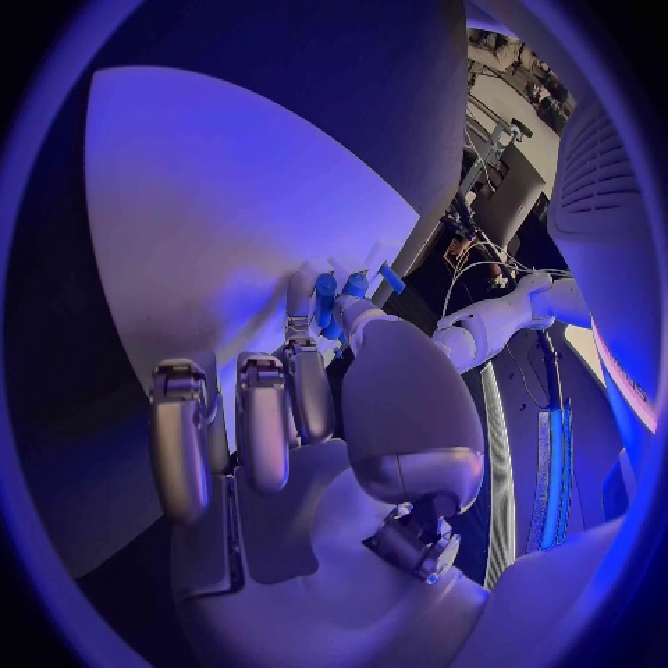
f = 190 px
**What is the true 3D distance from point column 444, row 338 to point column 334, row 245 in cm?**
34.9 centimetres

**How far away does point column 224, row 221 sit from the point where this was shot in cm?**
6.2 centimetres

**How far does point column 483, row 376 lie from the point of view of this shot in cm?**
240.3 centimetres

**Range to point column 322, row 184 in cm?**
8.8 centimetres

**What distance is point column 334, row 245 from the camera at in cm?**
13.8 centimetres

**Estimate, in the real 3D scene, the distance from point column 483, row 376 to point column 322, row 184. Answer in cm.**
347.4 centimetres

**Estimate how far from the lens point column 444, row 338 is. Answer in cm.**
37.0 centimetres

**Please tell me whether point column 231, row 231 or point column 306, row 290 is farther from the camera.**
Point column 306, row 290

